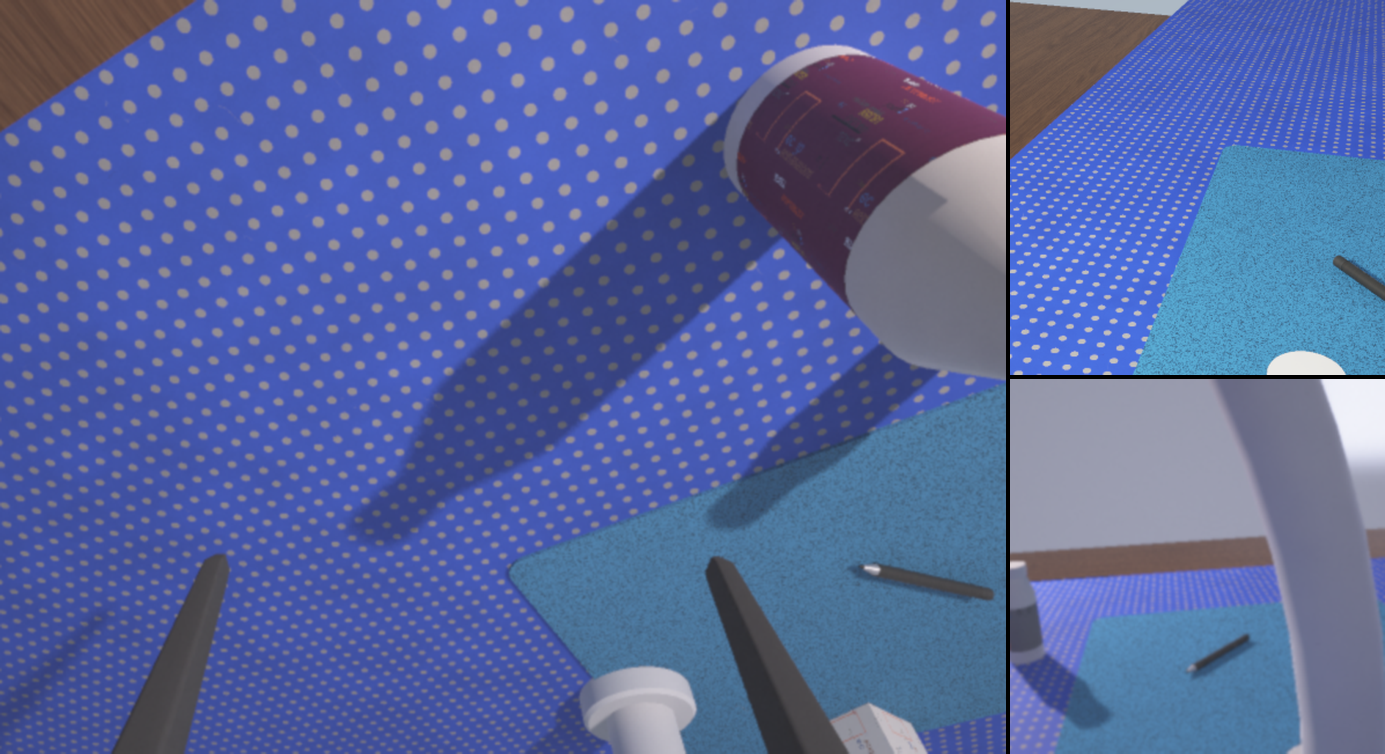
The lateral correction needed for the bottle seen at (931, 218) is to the right.
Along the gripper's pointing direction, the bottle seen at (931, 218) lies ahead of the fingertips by 0.082 m.
